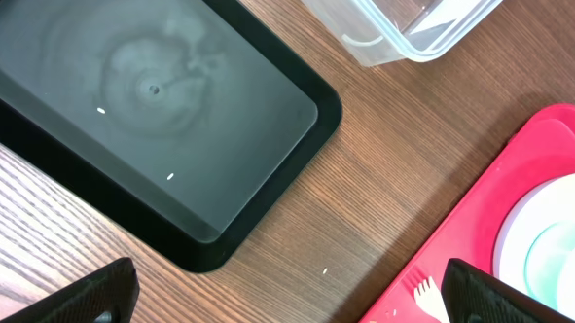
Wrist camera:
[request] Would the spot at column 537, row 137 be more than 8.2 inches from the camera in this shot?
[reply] Yes
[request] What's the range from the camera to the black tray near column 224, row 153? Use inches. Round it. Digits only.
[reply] 11
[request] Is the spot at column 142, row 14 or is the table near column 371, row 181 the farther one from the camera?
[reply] table near column 371, row 181
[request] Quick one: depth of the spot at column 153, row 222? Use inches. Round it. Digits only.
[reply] 11
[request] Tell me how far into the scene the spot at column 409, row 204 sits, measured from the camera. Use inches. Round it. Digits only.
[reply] 12
